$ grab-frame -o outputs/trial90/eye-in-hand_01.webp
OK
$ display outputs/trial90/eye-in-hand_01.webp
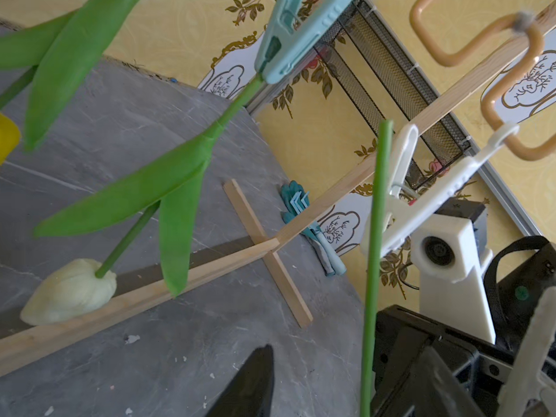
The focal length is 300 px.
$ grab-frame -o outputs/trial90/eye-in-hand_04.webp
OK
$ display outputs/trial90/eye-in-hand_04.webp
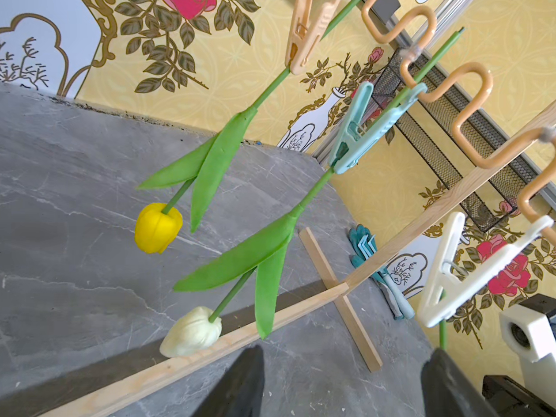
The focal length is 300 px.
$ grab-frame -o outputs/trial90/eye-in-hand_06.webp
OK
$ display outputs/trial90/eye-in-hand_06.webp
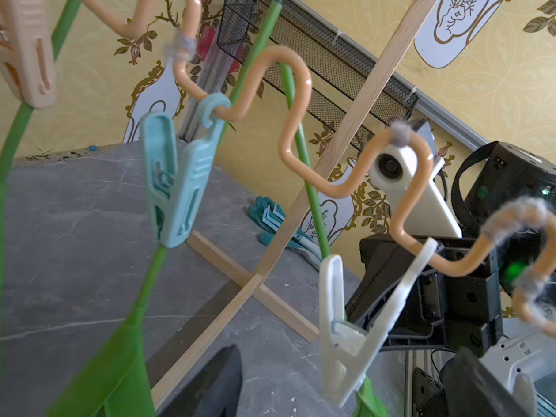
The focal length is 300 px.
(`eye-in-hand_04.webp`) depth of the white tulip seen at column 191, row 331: 10.5 inches.
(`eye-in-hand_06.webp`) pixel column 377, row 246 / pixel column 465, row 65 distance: 22.5 inches.
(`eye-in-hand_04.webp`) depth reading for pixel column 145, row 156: 19.9 inches.
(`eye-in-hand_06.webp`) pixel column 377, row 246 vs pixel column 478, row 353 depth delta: 1.7 inches.
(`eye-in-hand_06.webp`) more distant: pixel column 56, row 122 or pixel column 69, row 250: Pixel column 56, row 122.
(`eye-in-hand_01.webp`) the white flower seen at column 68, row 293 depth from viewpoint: 8.3 inches.
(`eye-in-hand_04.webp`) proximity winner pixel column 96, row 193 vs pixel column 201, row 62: Pixel column 96, row 193.
